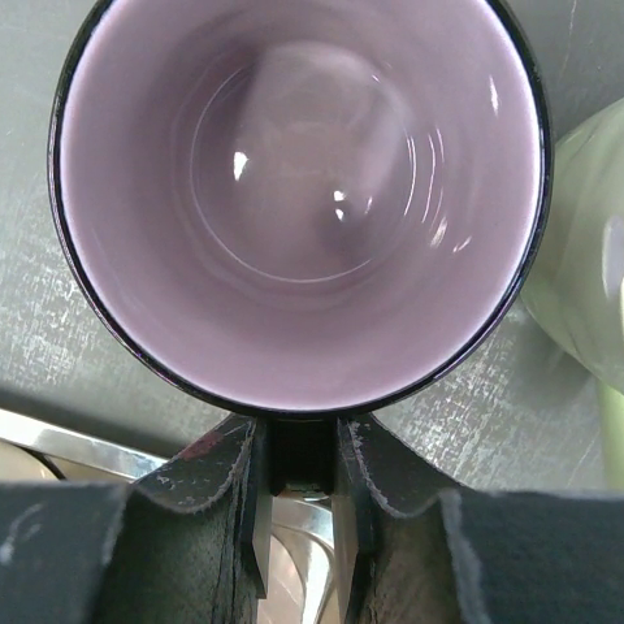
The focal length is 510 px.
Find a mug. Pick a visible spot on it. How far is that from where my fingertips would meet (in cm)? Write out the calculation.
Where the fingertips would meet: at (305, 385), depth ≈ 14.9 cm
Mug: at (299, 189), depth ≈ 13.2 cm
Forward = object depth − fingertip depth = 13.2 − 14.9 = -1.7 cm
Right of the fingertips ≈ -0.1 cm
Down from the fingertips ≈ -5.3 cm
Straight-line distance = √(forward² + right² + down²) = √((-1.7)² + (-0.1)² + (-5.3)²) = 5.6 cm
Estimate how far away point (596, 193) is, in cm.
10.3
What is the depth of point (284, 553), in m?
0.200
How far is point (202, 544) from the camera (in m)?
0.046
